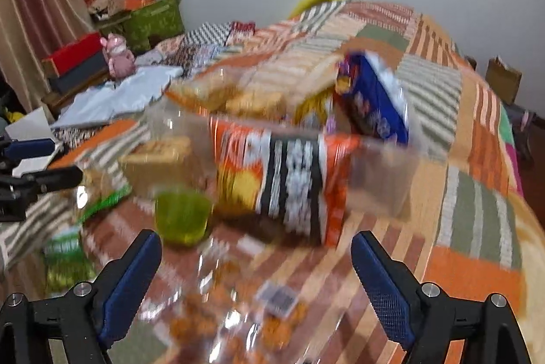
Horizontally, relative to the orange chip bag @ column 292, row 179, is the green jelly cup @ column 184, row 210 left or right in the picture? Left.
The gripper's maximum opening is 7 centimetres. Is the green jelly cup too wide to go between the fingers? No.
